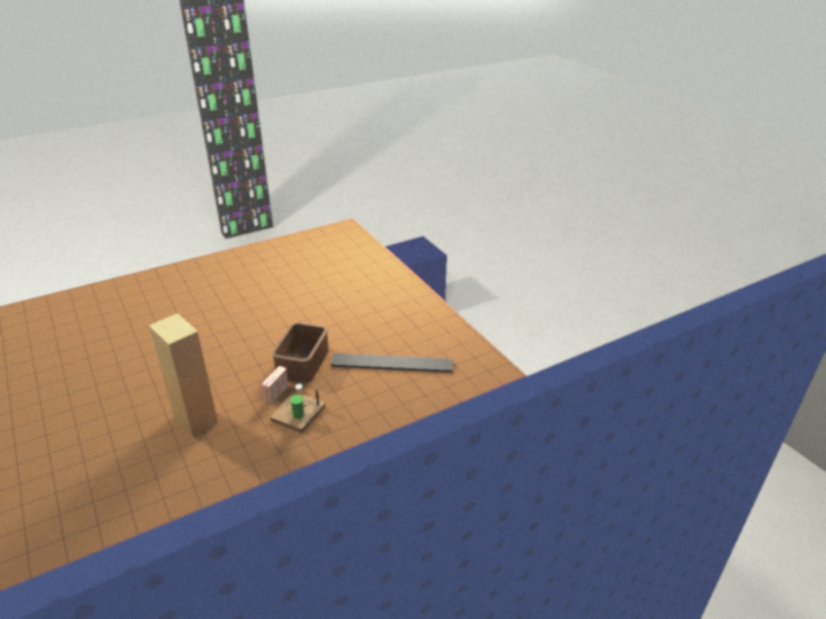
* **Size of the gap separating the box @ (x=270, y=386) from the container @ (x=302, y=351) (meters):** 0.012
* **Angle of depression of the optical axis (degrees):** 35
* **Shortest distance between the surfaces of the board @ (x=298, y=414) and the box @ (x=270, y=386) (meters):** 0.021
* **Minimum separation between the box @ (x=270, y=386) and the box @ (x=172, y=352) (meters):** 0.082
